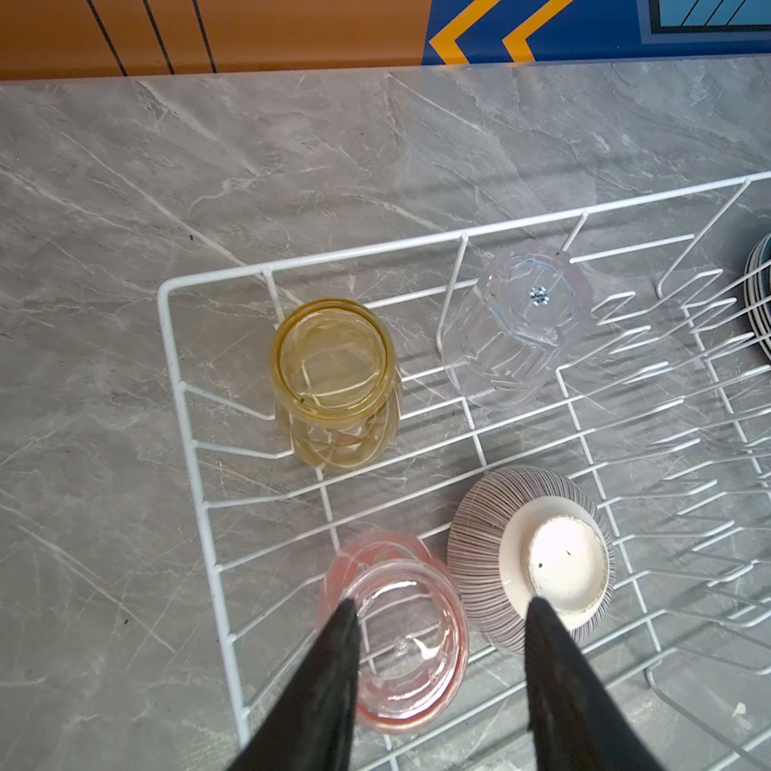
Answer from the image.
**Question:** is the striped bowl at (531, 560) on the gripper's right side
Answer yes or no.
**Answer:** yes

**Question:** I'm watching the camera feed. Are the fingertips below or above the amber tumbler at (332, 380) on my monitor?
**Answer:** below

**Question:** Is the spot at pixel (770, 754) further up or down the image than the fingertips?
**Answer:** down

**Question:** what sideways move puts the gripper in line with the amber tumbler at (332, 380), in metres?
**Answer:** left by 0.052 m

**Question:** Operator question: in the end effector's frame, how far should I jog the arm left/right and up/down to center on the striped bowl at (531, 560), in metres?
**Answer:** right by 0.051 m, down by 0.104 m

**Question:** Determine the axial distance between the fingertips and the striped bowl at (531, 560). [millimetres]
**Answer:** roughly 110 mm

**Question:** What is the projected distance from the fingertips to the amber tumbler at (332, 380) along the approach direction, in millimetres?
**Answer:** roughly 128 mm

